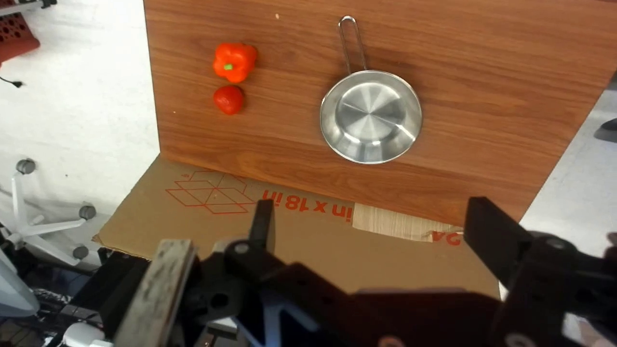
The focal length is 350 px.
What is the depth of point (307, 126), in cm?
52.7
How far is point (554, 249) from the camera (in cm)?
11.3
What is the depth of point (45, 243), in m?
1.94
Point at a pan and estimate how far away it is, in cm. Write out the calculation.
Location: (369, 115)
Edge pixels: (320, 128), (388, 72)
Apparent span = √((388 - 320)² + (128 - 72)²) = 88 px
True span ≈ 11.7 cm
Distance = focal length × true span / apparent span = 350 × 11.7 / 88 = 46.5 cm
